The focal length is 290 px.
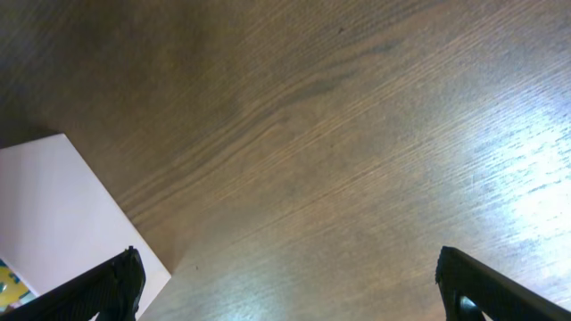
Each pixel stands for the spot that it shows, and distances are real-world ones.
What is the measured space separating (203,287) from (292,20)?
28.2 centimetres

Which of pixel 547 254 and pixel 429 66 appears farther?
pixel 547 254

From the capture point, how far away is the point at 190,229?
29.5cm

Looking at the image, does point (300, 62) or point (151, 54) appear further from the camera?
point (151, 54)

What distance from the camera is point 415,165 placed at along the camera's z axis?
0.231 metres

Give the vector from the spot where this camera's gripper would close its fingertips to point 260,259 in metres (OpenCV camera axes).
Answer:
(-0.022, 0.066, 0.196)

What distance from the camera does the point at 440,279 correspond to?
9.2cm

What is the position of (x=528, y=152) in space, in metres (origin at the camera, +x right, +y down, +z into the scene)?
(0.182, -0.005, 0.212)

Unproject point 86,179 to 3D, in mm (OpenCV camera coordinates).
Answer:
(-196, 20, 286)

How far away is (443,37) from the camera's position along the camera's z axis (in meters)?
0.199

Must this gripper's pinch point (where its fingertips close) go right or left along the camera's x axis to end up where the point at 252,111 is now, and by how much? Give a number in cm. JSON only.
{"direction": "left", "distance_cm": 2.6}

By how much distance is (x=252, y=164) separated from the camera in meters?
0.258

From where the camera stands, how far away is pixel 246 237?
28.5 centimetres

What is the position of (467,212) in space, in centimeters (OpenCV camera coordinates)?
(15.2, 4.4, 23.5)

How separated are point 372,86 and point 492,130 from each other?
0.308 feet

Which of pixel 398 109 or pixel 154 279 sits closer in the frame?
pixel 398 109

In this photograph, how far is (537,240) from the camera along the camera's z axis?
232mm

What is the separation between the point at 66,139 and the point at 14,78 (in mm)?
73

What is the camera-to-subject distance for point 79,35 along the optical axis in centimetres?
25.1

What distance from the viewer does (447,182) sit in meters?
0.231

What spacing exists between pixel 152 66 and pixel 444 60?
0.759 feet

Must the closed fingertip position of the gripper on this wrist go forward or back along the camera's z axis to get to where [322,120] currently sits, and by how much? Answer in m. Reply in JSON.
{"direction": "forward", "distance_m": 0.139}

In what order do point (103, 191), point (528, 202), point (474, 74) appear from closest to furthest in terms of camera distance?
point (474, 74), point (528, 202), point (103, 191)

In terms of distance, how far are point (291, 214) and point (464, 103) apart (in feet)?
0.541

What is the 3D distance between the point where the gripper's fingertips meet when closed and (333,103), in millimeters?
160

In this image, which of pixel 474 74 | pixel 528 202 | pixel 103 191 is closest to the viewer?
pixel 474 74

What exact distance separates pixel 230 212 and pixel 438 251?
190 mm
